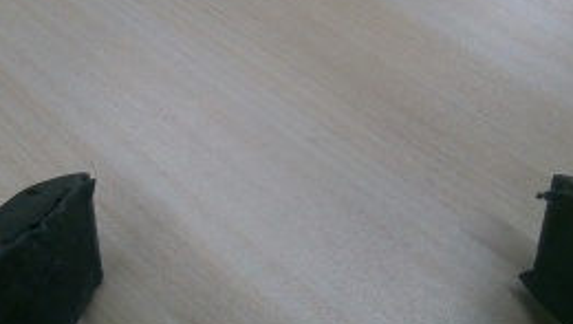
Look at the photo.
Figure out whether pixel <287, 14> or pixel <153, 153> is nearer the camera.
pixel <153, 153>
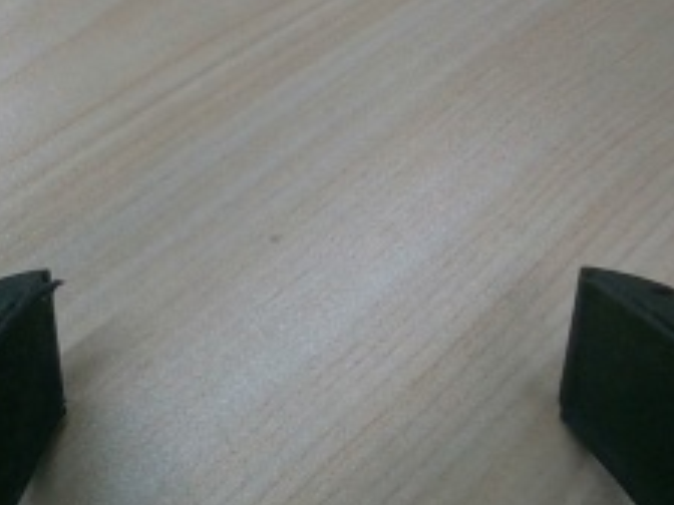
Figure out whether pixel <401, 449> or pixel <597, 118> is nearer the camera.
pixel <401, 449>
